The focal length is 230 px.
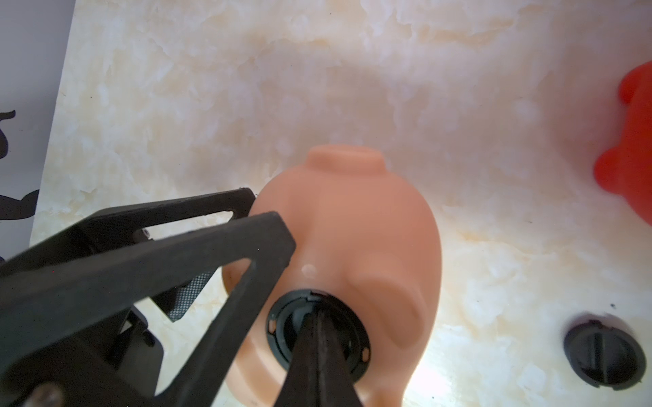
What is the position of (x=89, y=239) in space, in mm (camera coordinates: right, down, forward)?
(-109, 20, 109)

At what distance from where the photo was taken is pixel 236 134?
0.208m

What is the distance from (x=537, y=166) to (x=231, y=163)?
0.756ft

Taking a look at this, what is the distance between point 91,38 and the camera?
25.8cm

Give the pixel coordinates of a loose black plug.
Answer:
(599,356)

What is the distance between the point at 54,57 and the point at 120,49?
120 millimetres

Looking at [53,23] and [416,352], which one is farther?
[53,23]

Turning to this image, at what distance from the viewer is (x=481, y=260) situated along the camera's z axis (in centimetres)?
15.7

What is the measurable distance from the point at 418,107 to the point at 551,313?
153 mm

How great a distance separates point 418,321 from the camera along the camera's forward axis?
0.274 ft

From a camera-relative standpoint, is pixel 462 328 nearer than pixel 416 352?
No

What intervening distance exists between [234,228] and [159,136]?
8.68 inches

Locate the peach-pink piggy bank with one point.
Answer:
[352, 218]

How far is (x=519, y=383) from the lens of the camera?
0.151m

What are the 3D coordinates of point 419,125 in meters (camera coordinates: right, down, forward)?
(0.075, -0.048, 0.167)

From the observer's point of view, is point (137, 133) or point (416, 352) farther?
point (137, 133)

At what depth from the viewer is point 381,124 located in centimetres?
17.4

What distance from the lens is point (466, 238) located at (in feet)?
0.523

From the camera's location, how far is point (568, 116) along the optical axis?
144 millimetres
